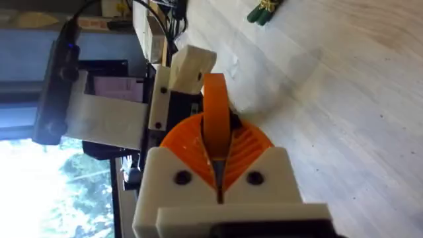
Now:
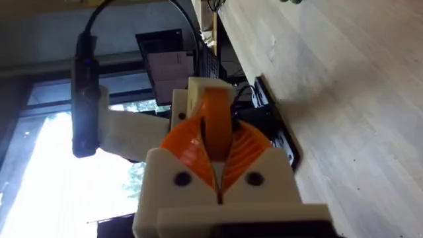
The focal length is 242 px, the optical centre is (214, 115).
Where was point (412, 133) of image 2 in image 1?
[359, 112]
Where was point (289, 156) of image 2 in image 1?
hidden
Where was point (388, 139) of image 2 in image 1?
[341, 121]
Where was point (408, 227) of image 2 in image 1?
[360, 190]
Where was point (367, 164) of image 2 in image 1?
[325, 147]
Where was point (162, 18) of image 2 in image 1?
[106, 49]
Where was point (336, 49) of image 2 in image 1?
[295, 59]
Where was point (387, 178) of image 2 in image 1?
[342, 154]
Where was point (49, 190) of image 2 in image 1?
out of view
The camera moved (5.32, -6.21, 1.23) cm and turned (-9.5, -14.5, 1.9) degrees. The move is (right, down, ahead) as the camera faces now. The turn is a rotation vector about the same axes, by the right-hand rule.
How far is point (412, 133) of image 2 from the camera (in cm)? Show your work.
Match in image 1: (359, 112)
Lens distortion: small
Without the rotation = (359, 112) rotated by (9.5, 14.5, -1.9) degrees = (463, 59)
Parallax in y = 59 - 133 = -74 px
Pixels from centre = 59 - 115 = -56 px
Depth = (focal length · move down - pixels from centre · move ahead) / parallax = (242 · (-6.21) - (-56) · 1.23) / (-74) = (-1502.82 - (-68.88)) / (-74) = -1433.94 / (-74) = 19.4 cm
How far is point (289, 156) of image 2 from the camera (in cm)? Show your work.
Match in image 1: hidden, so can't triangulate
Estimated depth ≈ 40.4 cm
